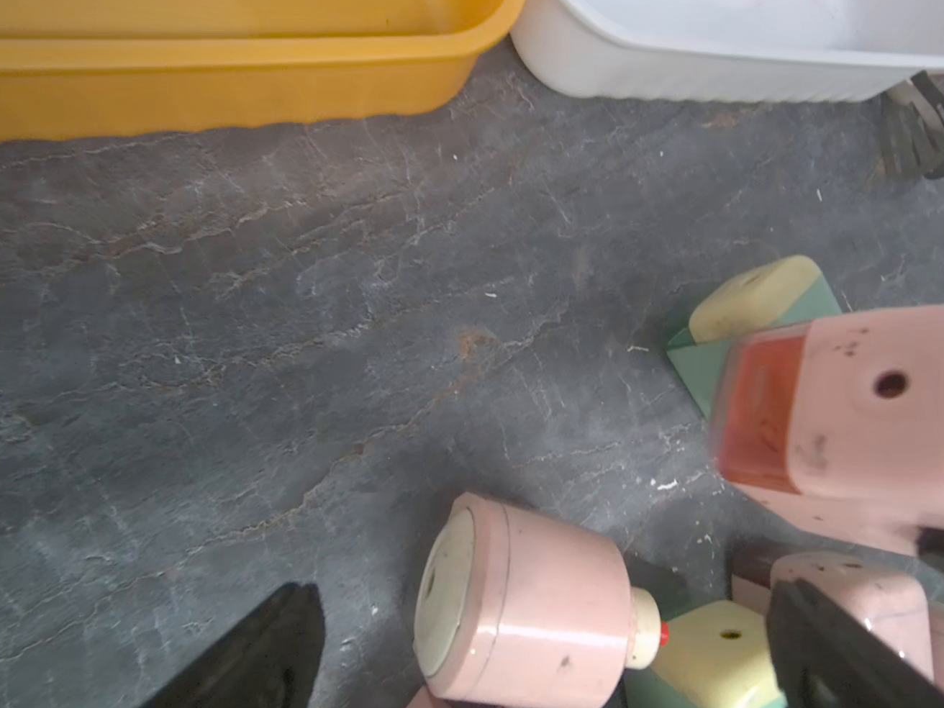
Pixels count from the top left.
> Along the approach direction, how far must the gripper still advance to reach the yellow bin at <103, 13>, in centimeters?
17.5 cm.
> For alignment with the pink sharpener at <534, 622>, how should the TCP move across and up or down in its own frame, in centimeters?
0.2 cm to the left; 5.1 cm down.
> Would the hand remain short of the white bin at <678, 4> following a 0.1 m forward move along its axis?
Yes.
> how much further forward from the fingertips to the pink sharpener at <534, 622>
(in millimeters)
29 mm.
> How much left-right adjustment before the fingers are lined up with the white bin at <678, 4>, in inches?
3.8 in to the right.
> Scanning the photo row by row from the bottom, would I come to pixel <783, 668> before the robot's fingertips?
Yes.
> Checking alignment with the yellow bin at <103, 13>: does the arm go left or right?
Left.
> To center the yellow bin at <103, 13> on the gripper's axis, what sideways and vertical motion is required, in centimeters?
18.4 cm to the left; 10.7 cm up.
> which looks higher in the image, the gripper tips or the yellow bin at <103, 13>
The yellow bin at <103, 13>.
